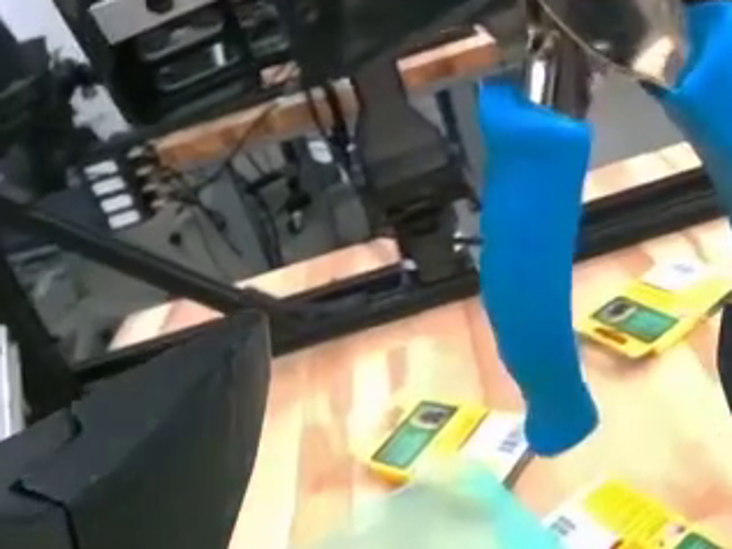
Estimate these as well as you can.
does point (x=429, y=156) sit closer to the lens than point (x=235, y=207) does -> Yes.
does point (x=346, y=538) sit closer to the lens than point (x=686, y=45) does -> No.
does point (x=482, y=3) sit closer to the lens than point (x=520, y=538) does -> Yes.
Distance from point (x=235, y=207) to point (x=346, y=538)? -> 1.455 metres.
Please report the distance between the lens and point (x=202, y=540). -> 0.088 metres.
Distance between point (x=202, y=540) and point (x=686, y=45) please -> 0.097 metres.
